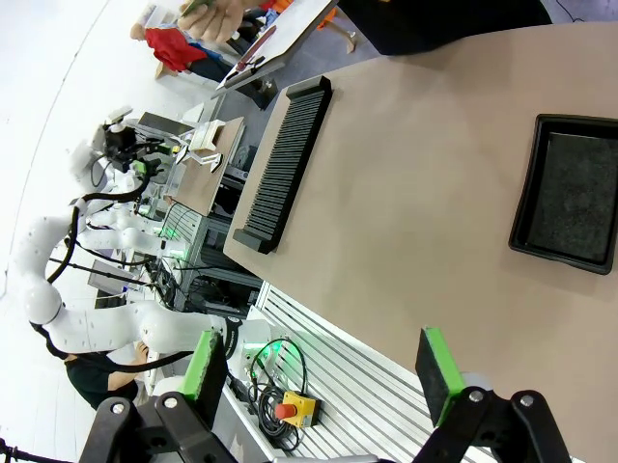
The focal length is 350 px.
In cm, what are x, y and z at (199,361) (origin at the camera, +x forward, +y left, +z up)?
(11.5, 4.0, -4.4)

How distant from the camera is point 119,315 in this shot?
784 millimetres

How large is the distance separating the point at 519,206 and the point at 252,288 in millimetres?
2429

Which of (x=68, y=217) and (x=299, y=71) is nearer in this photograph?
(x=68, y=217)

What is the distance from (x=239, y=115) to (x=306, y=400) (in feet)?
13.813

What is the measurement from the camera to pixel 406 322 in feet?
1.660

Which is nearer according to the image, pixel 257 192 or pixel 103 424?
pixel 103 424

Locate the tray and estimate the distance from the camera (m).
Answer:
(570, 198), 0.338 m

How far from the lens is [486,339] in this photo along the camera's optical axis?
1.297 ft

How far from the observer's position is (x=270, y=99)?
150.76 inches

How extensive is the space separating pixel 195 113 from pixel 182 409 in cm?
418.7

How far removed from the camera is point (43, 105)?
11.060 feet

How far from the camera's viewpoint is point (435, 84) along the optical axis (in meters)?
0.578

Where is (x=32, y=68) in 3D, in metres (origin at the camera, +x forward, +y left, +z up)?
(3.141, 3.723, 2.284)

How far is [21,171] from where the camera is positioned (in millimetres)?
3365

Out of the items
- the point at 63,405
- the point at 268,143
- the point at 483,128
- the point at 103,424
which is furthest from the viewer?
the point at 63,405

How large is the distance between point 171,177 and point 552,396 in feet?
9.777

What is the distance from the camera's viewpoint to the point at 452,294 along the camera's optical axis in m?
0.456
